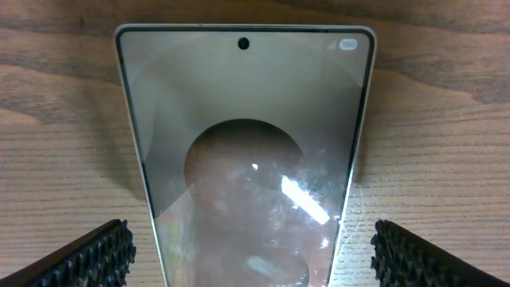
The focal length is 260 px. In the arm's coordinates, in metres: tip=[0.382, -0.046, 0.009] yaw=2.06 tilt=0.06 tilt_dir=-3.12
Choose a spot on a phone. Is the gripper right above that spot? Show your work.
Phone: pixel (247, 92)
Where the gripper would land: (254, 209)
Offset right in the picture ≈ -0.002 m
Offset up in the picture ≈ 0.051 m
Picture right, in the arm's axes = (cos(yaw), sin(yaw)) = (cos(2.06), sin(2.06)) = (-0.470, 0.883)
Picture up, in the arm's axes = (-sin(yaw), cos(yaw)) = (-0.883, -0.470)
Move = offset right * picture right + offset up * picture up = -0.002 * (-0.470, 0.883) + 0.051 * (-0.883, -0.470) = (-0.044, -0.026) m
Goal = tip + move = (0.382, -0.046) + (-0.044, -0.026) = (0.338, -0.072) m
Distance to move = sqrt((-0.044)^2 + (-0.026)^2) = 0.051 m
Lined up (within 0.02 m)? 0.051 >= 0.02, so no
